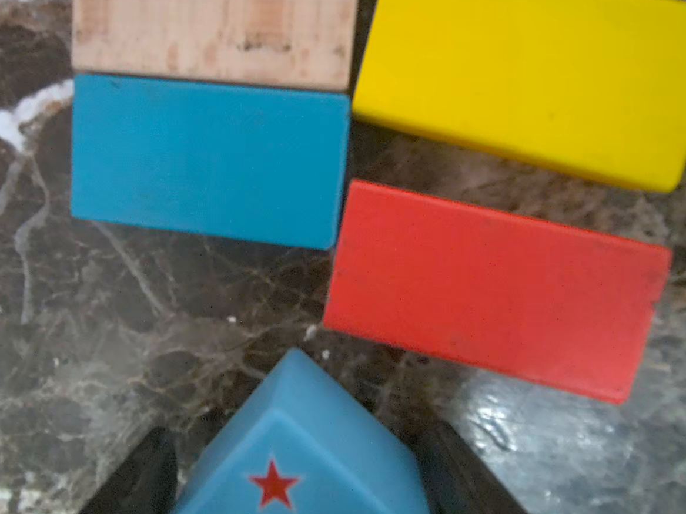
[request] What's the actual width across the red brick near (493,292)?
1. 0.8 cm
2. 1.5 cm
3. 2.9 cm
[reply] 3
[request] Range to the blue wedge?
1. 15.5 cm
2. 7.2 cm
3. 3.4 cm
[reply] 2
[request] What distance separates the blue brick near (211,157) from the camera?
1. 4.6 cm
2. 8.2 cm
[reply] 2
